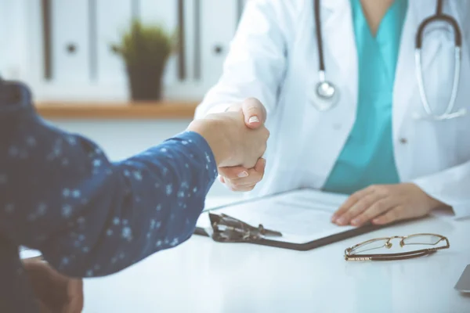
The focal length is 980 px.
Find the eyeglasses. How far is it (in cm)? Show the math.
Pixel: (403, 243)
Edge pixels: (345, 253), (448, 241)
Apparent span = √((448 - 345)² + (253 - 241)²) = 104 px
Physical span ≈ 12.7 cm
Depth = focal length · physical span / apparent span = 980 · 12.7 / 104 = 119.7 cm
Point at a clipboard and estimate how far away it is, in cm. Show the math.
Pixel: (280, 239)
Edge pixels: (200, 216), (393, 224)
Apparent span = √((393 - 200)² + (224 - 216)²) = 193 px
Physical span ≈ 24.2 cm
Depth = focal length · physical span / apparent span = 980 · 24.2 / 193 = 122.9 cm
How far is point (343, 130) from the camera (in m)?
1.595
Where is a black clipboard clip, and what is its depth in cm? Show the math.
Pixel: (237, 230)
Edge pixels: (211, 225), (280, 236)
Apparent span = √((280 - 211)² + (236 - 225)²) = 70 px
Physical span ≈ 8.9 cm
Depth = focal length · physical span / apparent span = 980 · 8.9 / 70 = 124.6 cm
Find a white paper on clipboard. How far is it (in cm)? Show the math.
Pixel: (289, 214)
Edge pixels: (201, 214), (353, 227)
Apparent span = √((353 - 201)² + (227 - 214)²) = 153 px
Physical span ≈ 21.0 cm
Depth = focal length · physical span / apparent span = 980 · 21.0 / 153 = 134.5 cm
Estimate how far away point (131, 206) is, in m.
0.885
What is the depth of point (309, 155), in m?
1.621
